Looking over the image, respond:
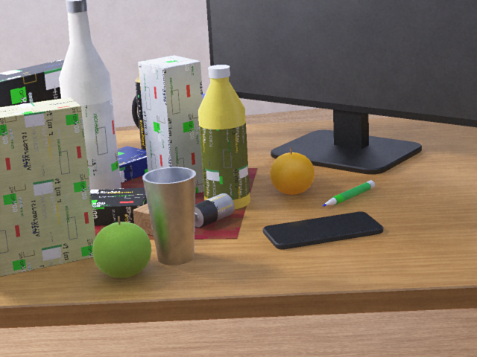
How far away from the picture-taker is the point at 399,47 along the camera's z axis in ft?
4.77

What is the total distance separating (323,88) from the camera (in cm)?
156.5

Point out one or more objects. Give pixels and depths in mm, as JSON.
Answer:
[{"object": "box", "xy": [116, 204], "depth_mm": 1304}, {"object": "phone", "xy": [322, 230], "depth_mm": 1228}]

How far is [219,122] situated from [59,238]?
0.28 meters

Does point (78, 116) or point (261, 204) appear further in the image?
point (261, 204)

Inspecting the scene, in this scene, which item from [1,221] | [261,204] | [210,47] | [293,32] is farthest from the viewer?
[210,47]

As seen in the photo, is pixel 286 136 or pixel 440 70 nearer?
pixel 440 70

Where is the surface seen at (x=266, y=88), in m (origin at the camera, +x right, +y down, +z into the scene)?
(0.050, -0.161, 1.640)

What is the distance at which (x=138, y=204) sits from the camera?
1299mm

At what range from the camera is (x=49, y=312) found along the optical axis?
1078mm

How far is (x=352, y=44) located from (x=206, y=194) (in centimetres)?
37.0

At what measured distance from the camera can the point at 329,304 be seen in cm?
107.0

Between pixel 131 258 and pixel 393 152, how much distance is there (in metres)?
0.59

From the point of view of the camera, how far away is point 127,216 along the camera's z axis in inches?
51.36

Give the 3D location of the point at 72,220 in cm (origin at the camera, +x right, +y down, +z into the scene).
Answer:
(-21.1, 5.4, 117.7)

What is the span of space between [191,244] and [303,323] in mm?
1384

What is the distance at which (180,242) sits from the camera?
45.43 inches

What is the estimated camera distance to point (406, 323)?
2460 millimetres
